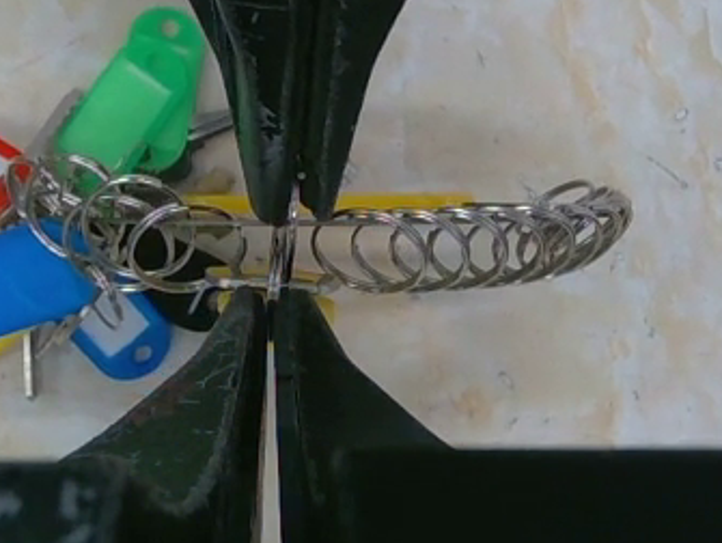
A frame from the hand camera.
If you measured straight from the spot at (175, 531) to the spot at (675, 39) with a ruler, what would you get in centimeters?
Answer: 30.3
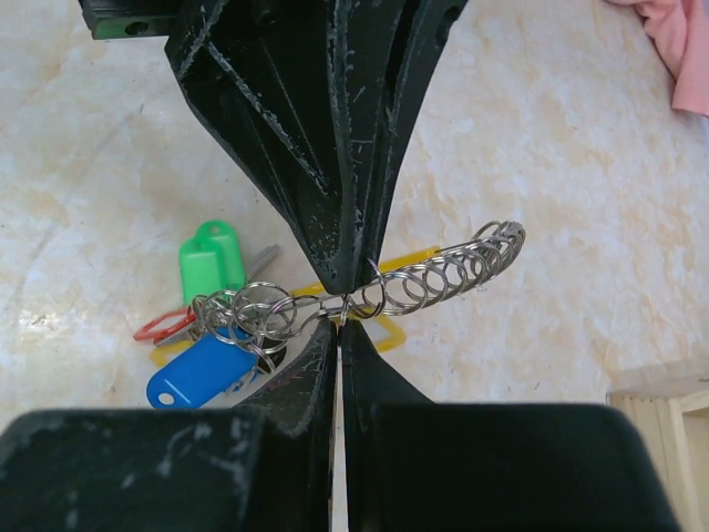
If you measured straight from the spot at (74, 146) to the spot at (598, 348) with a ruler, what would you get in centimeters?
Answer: 41.8
